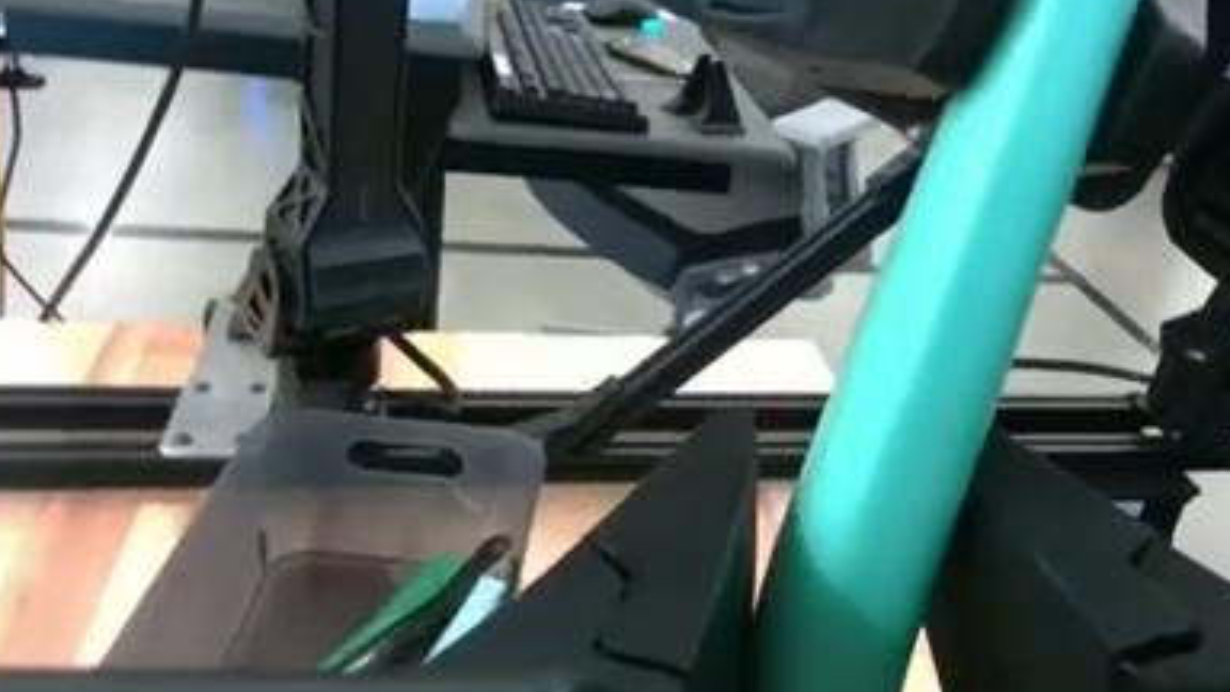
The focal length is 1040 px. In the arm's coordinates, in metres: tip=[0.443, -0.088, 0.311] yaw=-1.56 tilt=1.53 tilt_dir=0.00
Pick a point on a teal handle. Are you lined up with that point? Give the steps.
Teal handle: pixel (965, 161)
Going straight down, the gripper lands at: (832, 446)
Error right in the image ≈ 0.003 m
Error up in the image ≈ -0.014 m, after correcting for the viewing angle (in raw pixels, the point is above the landing spot)
Image right, in the arm's axes = (cos(yaw), sin(yaw)) = (cos(-1.56), sin(-1.56)) = (0.011, -1.000)
Image up, in the arm's axes = (-sin(yaw), cos(yaw)) = (1.000, 0.011)
Move = error right * image right + error up * image up = 0.003 * (0.011, -1.000) + (-0.014) * (1.000, 0.011) = (-0.014, -0.003) m
New position = tip + move = (0.443, -0.088) + (-0.014, -0.003) = (0.429, -0.091) m
Distance to move = sqrt((-0.014)^2 + (-0.003)^2) = 0.014 m
Lined up (within 0.02 m)? 0.014 < 0.02, so yes
